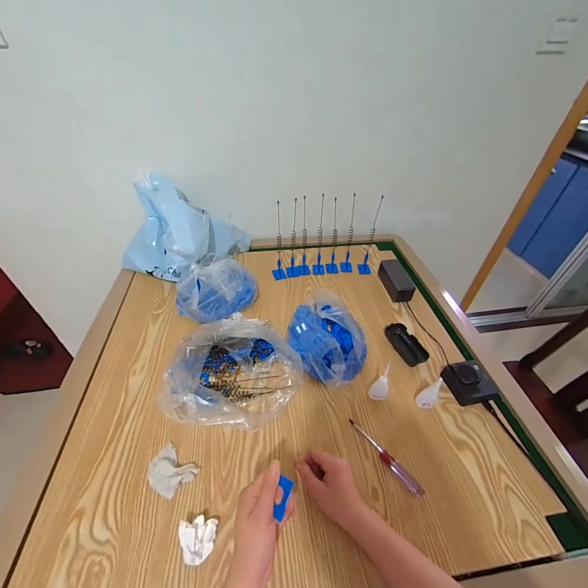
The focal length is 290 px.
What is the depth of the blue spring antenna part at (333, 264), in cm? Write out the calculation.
Opposite edges: (334, 197), (333, 274)
True span ≈ 21.4 cm
Apparent span = √((334 − 333)² + (274 − 197)²) = 77 px
Depth = focal length × true span / apparent span = 290 × 21.4 / 77 = 80.6 cm
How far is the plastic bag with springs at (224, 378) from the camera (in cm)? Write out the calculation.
Opposite edges: (164, 375), (305, 374)
True span ≈ 27.0 cm
Apparent span = √((305 − 164)² + (375 − 374)²) = 141 px
Depth = focal length × true span / apparent span = 290 × 27.0 / 141 = 55.5 cm
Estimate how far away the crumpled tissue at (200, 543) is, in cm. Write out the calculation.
Opposite edges: (199, 514), (198, 565)
True span ≈ 7.0 cm
Apparent span = √((199 − 198)² + (565 − 514)²) = 51 px
Depth = focal length × true span / apparent span = 290 × 7.0 / 51 = 39.8 cm
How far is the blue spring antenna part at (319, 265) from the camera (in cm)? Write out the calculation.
Opposite edges: (322, 194), (321, 274)
True span ≈ 22.4 cm
Apparent span = √((322 − 321)² + (274 − 194)²) = 80 px
Depth = focal length × true span / apparent span = 290 × 22.4 / 80 = 81.2 cm
